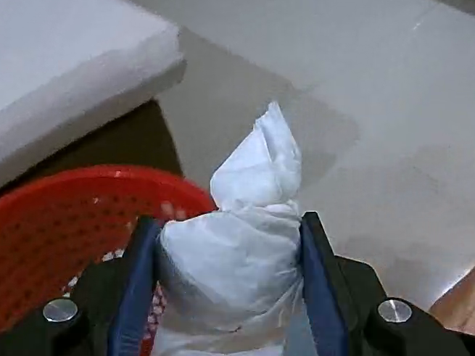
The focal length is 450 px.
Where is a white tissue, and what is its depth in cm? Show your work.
Location: (230, 275)
Edges: (159, 247), (297, 259)
Apparent size = sqrt((297 - 159)^2 + (259 - 247)^2) = 139 px
Physical size: about 3.5 cm
Distance from the camera = focal length * physical size / apparent size = 450 * 3.5 / 139 = 11.3 cm
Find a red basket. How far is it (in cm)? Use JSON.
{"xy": [60, 223], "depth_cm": 28.9}
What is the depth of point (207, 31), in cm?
139.0
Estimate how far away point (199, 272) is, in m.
0.10
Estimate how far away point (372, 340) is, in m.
0.07
